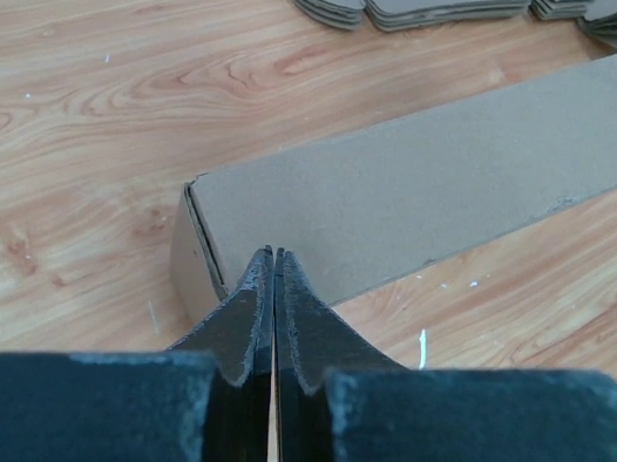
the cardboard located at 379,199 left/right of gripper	right
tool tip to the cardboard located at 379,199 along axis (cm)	4.1
